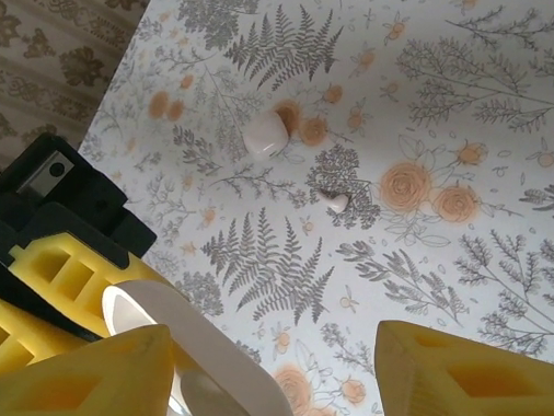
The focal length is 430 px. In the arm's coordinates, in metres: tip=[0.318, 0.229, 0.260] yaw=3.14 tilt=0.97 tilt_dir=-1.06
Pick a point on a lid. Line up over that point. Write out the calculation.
Lid: pixel (211, 356)
Where the gripper would land: (489, 337)
Offset right in the picture ≈ -0.012 m
Offset up in the picture ≈ -0.002 m
Picture right, in the arm's axes = (cos(yaw), sin(yaw)) = (cos(3.14), sin(3.14)) = (-1.000, 0.002)
Picture up, in the arm's axes = (-sin(yaw), cos(yaw)) = (-0.002, -1.000)
Move = offset right × picture right + offset up × picture up = -0.012 × (-1.000, 0.002) + (-0.002) × (-0.002, -1.000) = (0.012, 0.002) m
Goal = tip + move = (0.318, 0.229) + (0.012, 0.002) = (0.330, 0.231) m
Length of the move = √(0.012² + 0.002²) = 0.012 m
Already lined up (within 0.02 m)? 0.012 < 0.02, so yes
